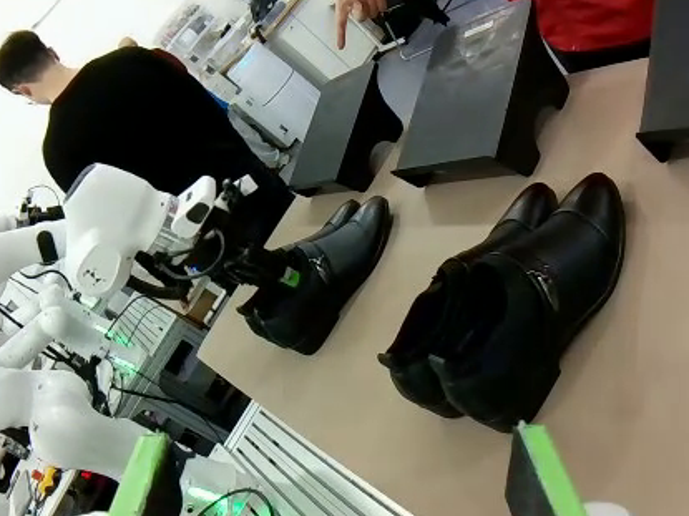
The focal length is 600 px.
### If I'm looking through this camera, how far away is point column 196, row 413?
211.8 centimeters

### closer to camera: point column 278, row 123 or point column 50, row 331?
point column 50, row 331

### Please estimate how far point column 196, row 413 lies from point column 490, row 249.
179.7 centimeters

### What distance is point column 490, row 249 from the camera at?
55.9 centimeters

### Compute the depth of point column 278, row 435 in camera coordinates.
105.5 centimeters

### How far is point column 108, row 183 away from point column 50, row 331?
135.6 centimeters

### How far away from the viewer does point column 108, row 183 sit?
74.4 centimeters

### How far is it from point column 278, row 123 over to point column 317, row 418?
341.8 centimeters

